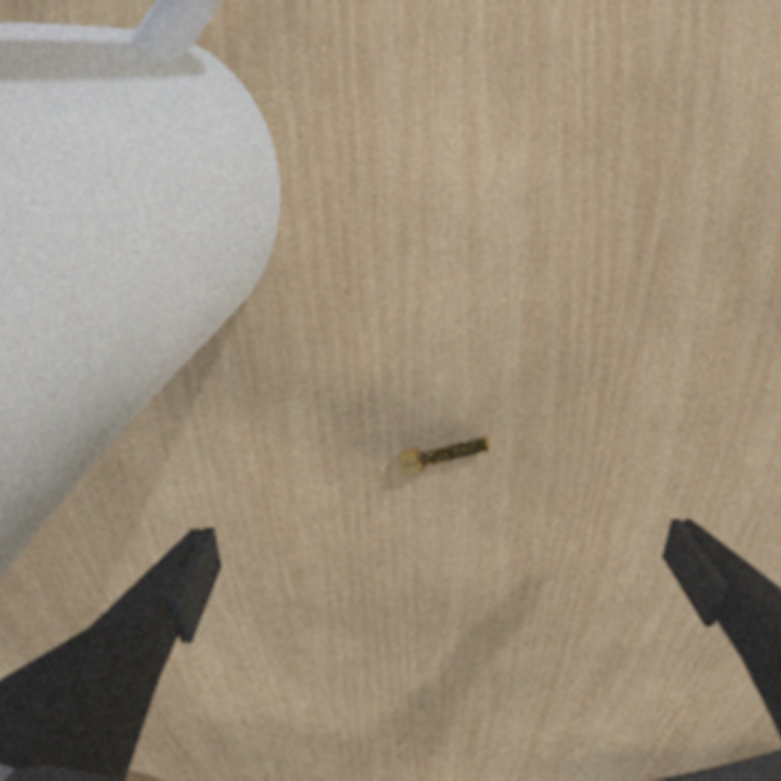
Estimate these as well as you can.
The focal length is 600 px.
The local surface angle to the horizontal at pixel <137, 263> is 90°.
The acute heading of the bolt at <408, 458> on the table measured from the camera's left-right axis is 21°.
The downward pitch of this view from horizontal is 61°.
